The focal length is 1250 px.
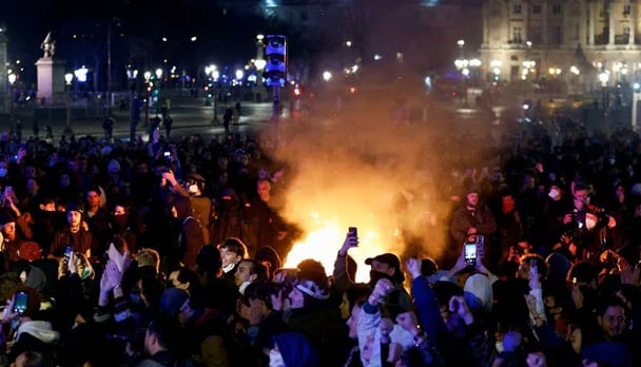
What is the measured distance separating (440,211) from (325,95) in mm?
16397

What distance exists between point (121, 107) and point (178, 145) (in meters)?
36.6

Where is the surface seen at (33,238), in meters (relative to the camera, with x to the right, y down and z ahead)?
(-2.97, 0.57, 12.93)

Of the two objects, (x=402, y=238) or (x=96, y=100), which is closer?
(x=402, y=238)

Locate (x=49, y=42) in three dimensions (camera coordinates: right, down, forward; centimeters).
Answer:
(-1400, -726, 6440)

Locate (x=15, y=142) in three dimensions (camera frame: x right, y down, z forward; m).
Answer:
(-6.49, -0.86, 26.54)

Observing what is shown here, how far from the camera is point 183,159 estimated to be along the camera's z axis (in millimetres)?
20842

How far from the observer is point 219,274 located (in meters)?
9.66

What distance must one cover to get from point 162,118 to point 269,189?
36667 mm

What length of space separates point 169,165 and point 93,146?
6283 millimetres

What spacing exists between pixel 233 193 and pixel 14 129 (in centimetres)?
3326

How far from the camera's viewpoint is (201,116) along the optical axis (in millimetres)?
63770

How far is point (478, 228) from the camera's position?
13.2m

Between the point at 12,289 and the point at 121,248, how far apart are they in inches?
62.0

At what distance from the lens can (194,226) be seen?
1240 centimetres

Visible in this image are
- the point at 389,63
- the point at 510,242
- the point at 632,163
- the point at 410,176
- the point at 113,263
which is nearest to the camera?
the point at 113,263

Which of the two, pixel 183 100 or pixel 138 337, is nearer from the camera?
pixel 138 337

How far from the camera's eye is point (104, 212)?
524 inches

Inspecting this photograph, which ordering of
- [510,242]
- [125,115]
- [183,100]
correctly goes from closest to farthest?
[510,242], [125,115], [183,100]

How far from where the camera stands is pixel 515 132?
3749 cm

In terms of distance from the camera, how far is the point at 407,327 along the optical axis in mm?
7066

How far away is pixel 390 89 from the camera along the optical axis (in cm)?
2844

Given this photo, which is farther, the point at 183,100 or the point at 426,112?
the point at 183,100
